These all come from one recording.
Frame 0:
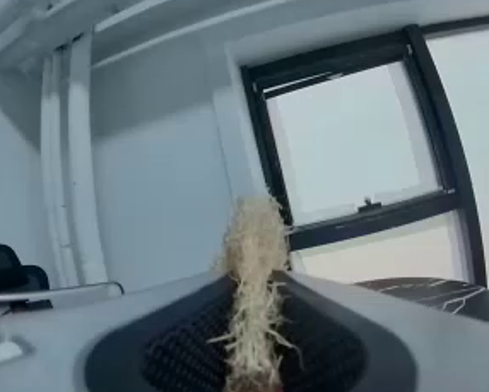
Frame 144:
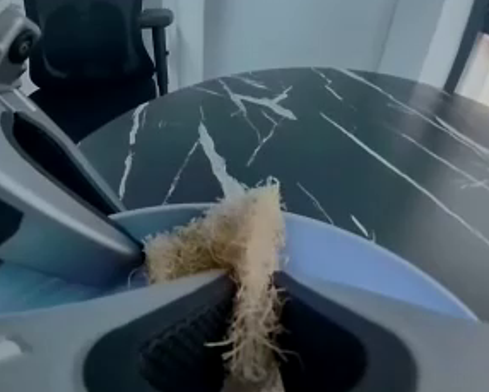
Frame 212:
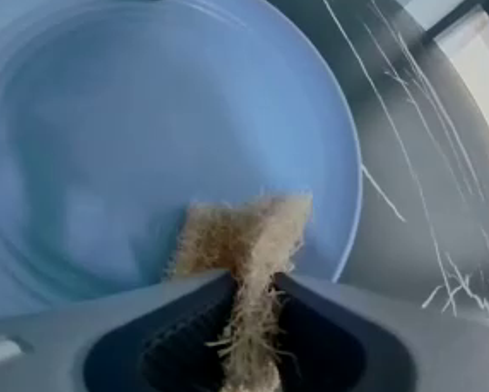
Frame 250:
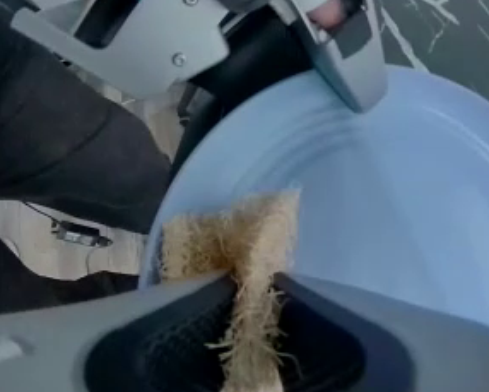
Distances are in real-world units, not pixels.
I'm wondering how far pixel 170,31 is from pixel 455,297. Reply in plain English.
roughly 0.199 m
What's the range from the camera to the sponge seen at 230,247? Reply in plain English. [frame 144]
0.117 m, roughly.
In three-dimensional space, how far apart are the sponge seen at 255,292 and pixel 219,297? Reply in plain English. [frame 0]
Around 0.015 m.
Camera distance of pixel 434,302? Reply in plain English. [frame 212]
Estimated at 0.208 m.
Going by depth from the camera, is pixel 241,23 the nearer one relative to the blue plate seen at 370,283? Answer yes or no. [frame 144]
No.
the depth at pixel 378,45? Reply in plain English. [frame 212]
Maybe 0.286 m.
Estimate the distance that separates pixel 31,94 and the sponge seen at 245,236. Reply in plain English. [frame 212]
roughly 0.138 m
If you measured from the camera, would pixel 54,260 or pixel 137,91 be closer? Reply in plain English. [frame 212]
It looks like pixel 54,260 is nearer.
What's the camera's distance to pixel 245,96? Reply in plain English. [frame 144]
I'd say 0.299 m.
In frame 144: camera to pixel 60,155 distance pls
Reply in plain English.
That's 0.114 m.
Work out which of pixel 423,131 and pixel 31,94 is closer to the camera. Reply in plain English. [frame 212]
Pixel 31,94 is closer.
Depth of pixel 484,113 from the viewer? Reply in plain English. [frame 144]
0.332 m, roughly.
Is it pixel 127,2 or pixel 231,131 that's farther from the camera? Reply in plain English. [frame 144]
I'd go with pixel 127,2.
